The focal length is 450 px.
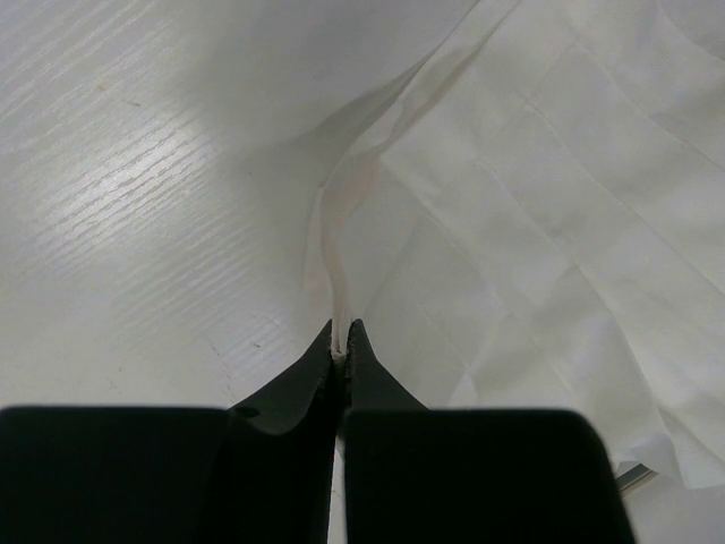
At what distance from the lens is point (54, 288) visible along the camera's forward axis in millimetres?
201

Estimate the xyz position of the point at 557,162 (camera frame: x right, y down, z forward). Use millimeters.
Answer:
(97, -56, 220)

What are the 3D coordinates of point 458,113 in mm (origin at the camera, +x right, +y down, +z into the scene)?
(44, -75, 204)

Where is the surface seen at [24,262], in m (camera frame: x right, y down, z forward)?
(-0.148, -0.006, 0.193)

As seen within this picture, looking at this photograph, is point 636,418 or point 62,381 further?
point 636,418

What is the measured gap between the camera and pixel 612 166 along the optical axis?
0.741ft

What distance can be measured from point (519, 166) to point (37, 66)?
207 mm

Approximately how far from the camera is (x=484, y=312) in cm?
24.1

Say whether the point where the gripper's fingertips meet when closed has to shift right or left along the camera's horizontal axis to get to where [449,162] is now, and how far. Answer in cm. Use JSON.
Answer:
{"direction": "right", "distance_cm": 4.7}

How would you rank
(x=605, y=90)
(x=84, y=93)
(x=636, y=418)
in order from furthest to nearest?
(x=636, y=418) → (x=605, y=90) → (x=84, y=93)

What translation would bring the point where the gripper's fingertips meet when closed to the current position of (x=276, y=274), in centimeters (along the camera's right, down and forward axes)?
(-3.6, -1.7, 7.1)

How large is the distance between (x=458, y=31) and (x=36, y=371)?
25.3 centimetres

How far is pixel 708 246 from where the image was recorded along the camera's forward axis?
24.9 cm

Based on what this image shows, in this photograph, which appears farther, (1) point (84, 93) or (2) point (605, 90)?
(2) point (605, 90)

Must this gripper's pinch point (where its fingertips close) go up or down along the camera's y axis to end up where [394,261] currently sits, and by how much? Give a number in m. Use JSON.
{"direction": "up", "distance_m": 0.024}

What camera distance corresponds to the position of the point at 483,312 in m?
0.24

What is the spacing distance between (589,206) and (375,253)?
115 mm

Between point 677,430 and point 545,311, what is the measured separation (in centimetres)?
12.6

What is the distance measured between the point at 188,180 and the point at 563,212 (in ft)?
0.60

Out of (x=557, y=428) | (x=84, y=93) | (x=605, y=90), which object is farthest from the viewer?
(x=605, y=90)

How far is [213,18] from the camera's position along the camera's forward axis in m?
0.17

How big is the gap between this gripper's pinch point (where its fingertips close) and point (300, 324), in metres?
0.09

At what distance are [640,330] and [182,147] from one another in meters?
0.26

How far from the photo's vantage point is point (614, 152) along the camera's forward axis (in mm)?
224

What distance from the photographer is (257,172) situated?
19.9 centimetres

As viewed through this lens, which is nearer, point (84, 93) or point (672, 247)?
point (84, 93)

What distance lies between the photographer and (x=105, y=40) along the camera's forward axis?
0.547 feet
